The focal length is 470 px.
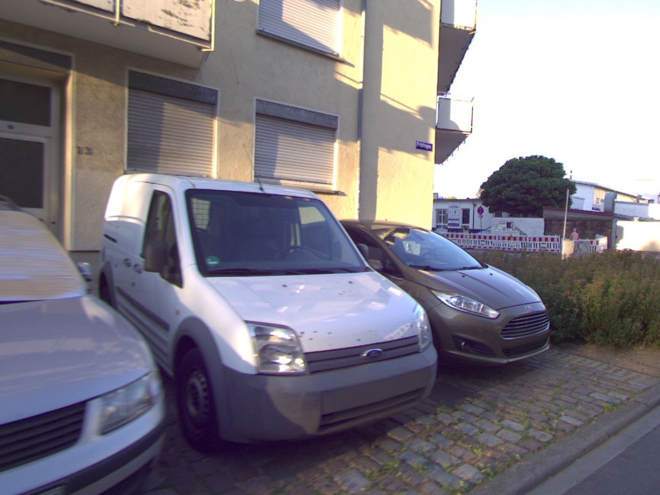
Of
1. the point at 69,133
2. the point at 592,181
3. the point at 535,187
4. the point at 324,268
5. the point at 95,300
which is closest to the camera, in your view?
the point at 95,300

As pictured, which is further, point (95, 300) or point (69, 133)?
point (69, 133)

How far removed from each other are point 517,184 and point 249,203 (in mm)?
34056

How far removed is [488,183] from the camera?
121 ft

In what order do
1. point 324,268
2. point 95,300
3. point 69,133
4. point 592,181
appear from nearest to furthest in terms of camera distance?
1. point 95,300
2. point 324,268
3. point 69,133
4. point 592,181

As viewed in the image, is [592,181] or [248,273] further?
[592,181]

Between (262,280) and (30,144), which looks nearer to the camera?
(262,280)

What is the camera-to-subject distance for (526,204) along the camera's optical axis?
115 feet

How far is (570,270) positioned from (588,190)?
168 feet

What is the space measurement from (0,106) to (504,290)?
7.60 m

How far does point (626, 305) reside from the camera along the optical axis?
18.6 feet

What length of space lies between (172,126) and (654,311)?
789cm

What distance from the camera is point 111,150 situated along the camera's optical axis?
7.72m

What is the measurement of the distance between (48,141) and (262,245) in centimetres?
484

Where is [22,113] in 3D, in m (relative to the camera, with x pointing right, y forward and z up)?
(-4.71, 7.58, 1.98)

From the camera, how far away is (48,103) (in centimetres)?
776

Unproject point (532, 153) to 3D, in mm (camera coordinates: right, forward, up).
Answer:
(16534, 36774, 7351)

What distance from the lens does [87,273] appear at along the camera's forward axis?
128 inches

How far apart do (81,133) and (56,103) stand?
853mm

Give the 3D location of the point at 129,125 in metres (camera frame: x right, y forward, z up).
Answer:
(-3.27, 7.94, 1.93)

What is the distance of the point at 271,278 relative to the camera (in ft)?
11.0

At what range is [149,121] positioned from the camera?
8.12 meters

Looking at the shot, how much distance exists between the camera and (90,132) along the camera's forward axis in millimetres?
7514
